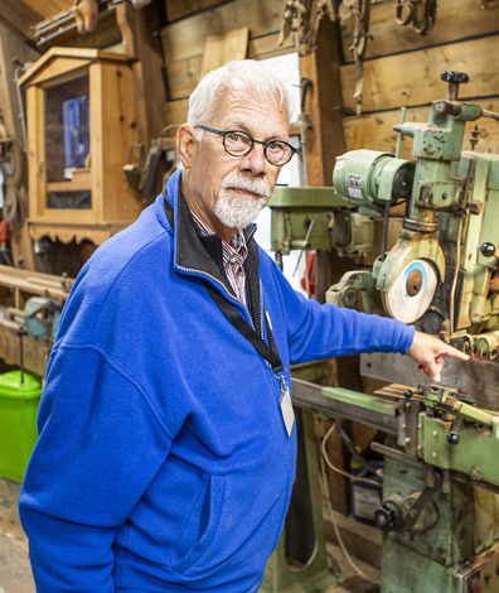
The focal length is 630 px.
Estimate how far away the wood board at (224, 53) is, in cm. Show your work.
Endpoints: (247, 27), (201, 78)
Real span ~ 30.3 cm
Span in the image = sqrt((247 - 201)**2 + (78 - 27)**2) = 69 px
Distance = focal length * real span / span in the image = 630 * 30.3 / 69 = 276.7 cm
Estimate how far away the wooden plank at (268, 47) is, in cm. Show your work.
Endpoints: (247, 51), (294, 41)
Real span ~ 20.2 cm
Span in the image = sqrt((294 - 247)**2 + (51 - 41)**2) = 48 px
Distance = focal length * real span / span in the image = 630 * 20.2 / 48 = 265.1 cm
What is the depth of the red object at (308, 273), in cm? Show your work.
Endpoints: (310, 251), (309, 296)
Real span ~ 18.2 cm
Span in the image = sqrt((310 - 309)**2 + (296 - 251)**2) = 45 px
Distance = focal length * real span / span in the image = 630 * 18.2 / 45 = 254.8 cm
